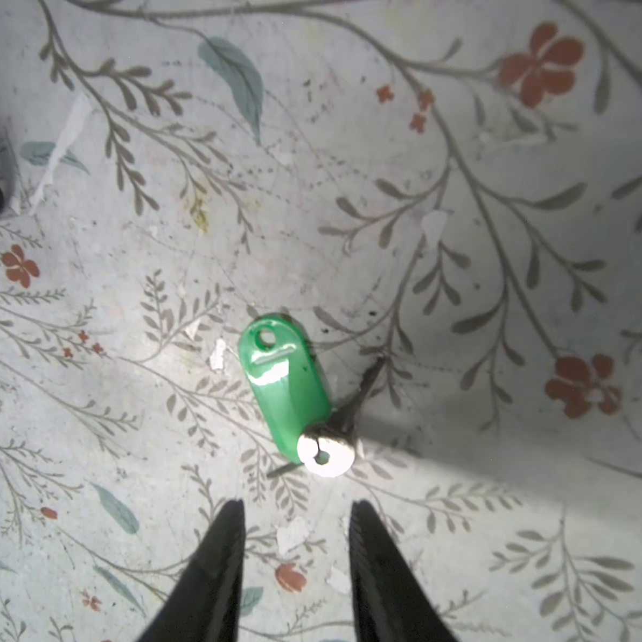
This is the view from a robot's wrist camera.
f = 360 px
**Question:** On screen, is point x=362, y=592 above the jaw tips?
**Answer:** nope

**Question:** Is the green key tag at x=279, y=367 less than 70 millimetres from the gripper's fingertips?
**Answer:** yep

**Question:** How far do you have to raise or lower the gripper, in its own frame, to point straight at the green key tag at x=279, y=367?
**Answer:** 23 millimetres up

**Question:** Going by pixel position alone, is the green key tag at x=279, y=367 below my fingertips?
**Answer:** nope

